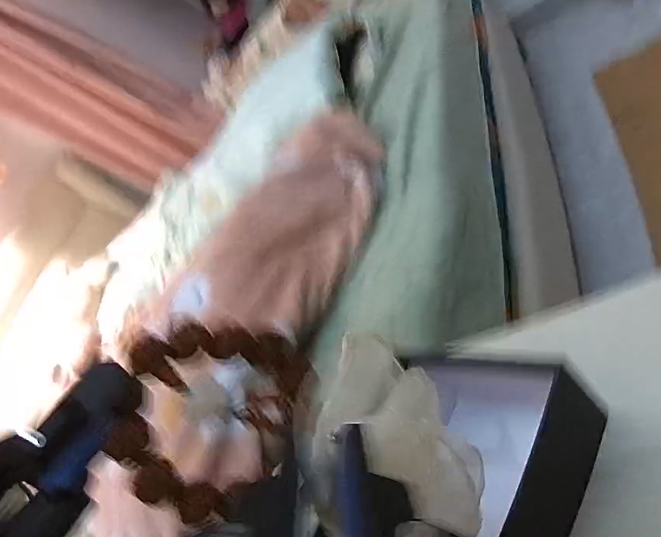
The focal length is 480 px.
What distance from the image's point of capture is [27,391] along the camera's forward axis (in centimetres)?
156.3

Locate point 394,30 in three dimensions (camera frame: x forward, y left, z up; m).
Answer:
(0.874, -0.129, 0.481)

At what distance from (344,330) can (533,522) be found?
0.285 metres

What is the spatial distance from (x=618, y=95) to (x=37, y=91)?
2.232 metres

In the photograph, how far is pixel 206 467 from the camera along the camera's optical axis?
0.343 m

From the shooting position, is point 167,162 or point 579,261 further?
point 167,162

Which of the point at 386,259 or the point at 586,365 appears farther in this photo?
the point at 386,259

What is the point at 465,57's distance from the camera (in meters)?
0.747

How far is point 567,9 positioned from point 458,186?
4.323ft

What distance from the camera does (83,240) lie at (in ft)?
7.194

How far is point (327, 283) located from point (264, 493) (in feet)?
1.249

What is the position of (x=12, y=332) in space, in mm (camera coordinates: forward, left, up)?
(1777, 1417, -250)

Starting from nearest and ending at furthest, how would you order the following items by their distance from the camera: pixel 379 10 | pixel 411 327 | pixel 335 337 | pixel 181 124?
pixel 411 327, pixel 335 337, pixel 379 10, pixel 181 124

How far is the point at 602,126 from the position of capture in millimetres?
924

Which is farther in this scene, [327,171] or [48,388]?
[48,388]

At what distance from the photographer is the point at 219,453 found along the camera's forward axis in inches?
13.77

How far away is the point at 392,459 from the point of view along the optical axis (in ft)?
0.355

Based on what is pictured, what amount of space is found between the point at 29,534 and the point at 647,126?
110.9 centimetres

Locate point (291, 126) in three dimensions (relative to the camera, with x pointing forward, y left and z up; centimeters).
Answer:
(75.5, 6.2, 23.1)

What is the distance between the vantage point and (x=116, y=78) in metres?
1.775

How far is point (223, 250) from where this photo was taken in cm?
53.6

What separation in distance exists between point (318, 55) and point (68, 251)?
186.8 centimetres

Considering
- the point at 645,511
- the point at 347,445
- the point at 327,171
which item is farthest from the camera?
the point at 327,171
